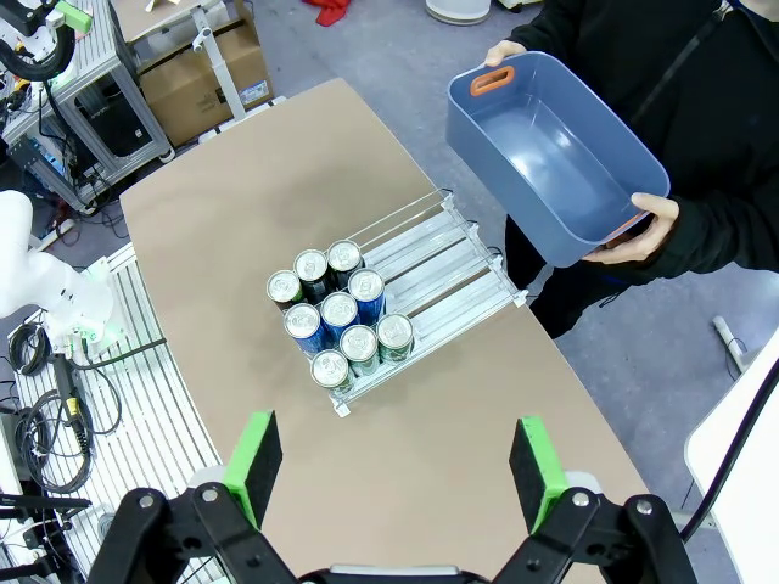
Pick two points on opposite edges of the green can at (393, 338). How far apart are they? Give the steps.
True size ≈ 4.8 cm
Edge pixels: (377, 338), (413, 338)
Apparent size = 413 - 377 = 36 px
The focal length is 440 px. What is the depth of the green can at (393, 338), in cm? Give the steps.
Distance from the camera = focal length · true size / apparent size = 440 · 4.8 / 36 = 58.7 cm
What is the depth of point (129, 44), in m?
1.797
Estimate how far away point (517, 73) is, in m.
0.554
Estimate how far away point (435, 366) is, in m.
0.723
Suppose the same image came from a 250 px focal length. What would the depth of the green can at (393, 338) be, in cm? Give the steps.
Distance from the camera = focal length · true size / apparent size = 250 · 4.8 / 36 = 33.3 cm
